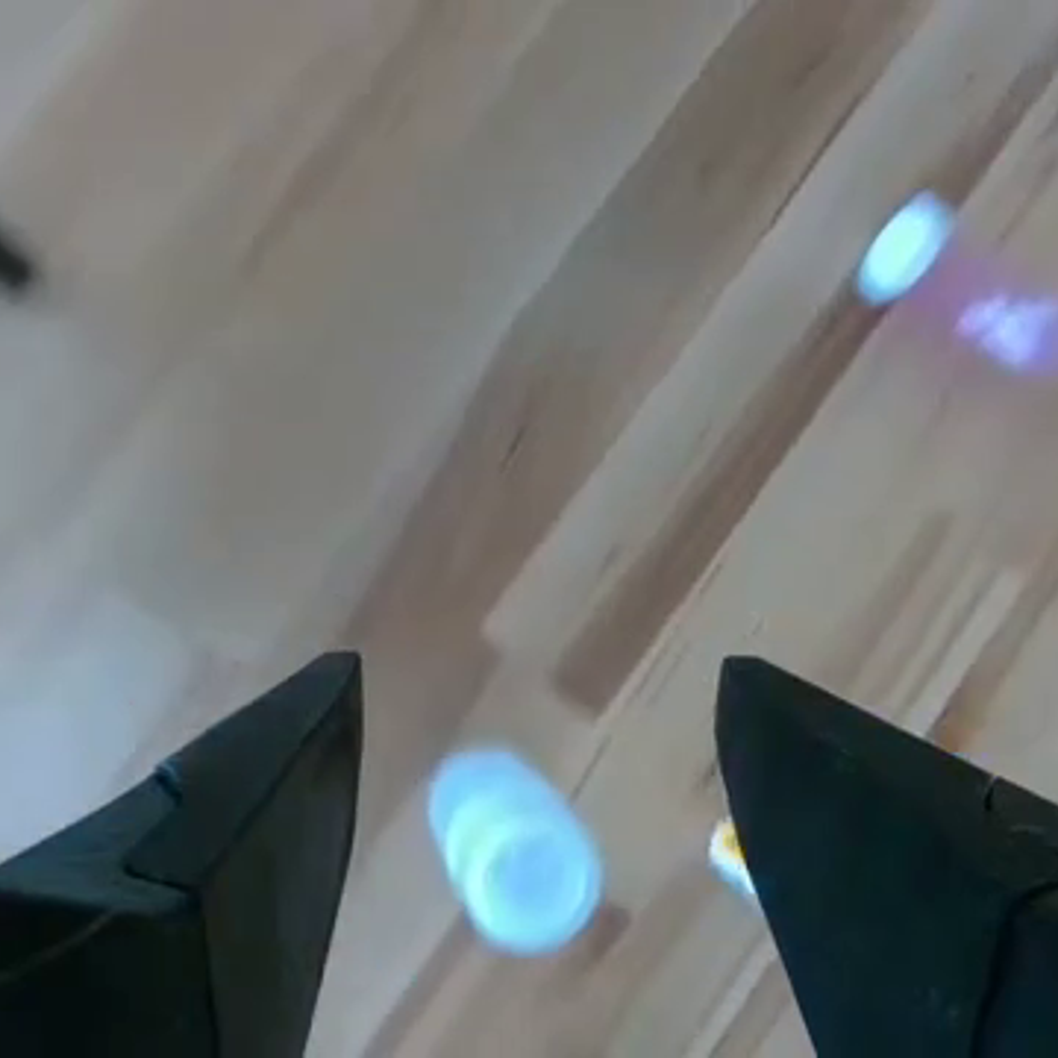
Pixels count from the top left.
Query: If I'm looking through this camera, how far away is the white-capped bottle? A rough figure will do.
Result: Approx. 21cm.
Query: For a 2cm opening, is the white-capped bottle narrow enough?
Result: No.
